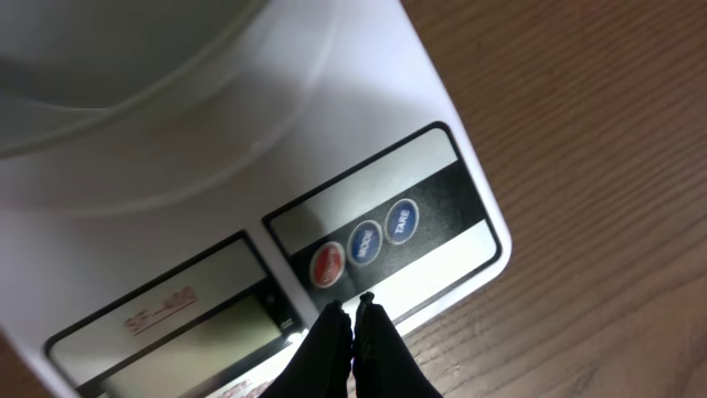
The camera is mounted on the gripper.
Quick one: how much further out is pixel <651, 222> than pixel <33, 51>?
I'd say 39 millimetres.
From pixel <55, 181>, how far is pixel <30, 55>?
roughly 53 millimetres
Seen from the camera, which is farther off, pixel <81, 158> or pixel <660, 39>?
Pixel <660, 39> is further.
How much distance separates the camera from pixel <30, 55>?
That's 118 millimetres.
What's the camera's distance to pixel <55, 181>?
It's about 98 millimetres away.
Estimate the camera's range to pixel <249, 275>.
It's roughly 114 millimetres from the lens.
